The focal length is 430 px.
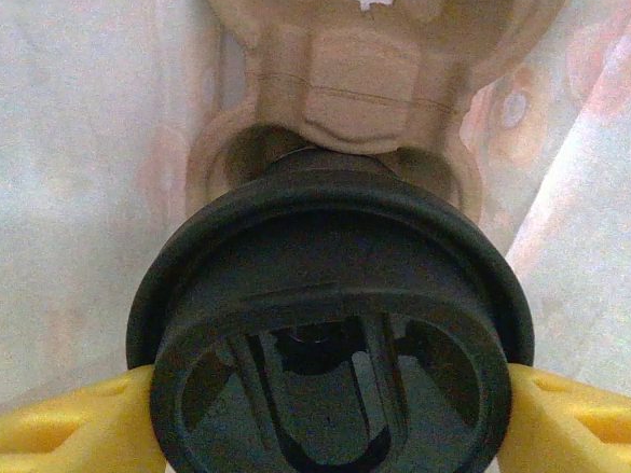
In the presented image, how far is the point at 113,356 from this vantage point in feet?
0.758

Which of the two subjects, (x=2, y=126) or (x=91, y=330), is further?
(x=91, y=330)

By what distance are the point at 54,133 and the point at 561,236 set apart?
9.28 inches

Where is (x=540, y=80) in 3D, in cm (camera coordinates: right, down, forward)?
(9.3, -6.5, 17.1)

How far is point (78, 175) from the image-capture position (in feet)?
0.597

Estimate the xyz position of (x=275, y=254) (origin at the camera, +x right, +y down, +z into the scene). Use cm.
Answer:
(-0.7, 0.3, 7.9)

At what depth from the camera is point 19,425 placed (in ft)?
0.228

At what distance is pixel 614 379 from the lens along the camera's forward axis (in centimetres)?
25.9

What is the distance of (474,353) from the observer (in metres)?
0.075

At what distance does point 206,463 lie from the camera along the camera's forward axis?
8.6 centimetres

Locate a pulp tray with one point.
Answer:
[361, 81]

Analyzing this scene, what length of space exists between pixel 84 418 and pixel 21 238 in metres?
0.159

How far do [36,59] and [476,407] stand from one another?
0.612 ft

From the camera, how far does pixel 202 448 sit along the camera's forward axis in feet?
0.278

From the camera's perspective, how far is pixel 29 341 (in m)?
0.224

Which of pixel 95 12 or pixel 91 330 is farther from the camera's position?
pixel 91 330

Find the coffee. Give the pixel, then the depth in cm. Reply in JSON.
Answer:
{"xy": [329, 330], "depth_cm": 7.8}

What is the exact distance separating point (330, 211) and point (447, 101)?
0.247 ft

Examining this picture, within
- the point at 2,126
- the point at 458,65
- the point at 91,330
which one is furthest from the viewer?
the point at 91,330
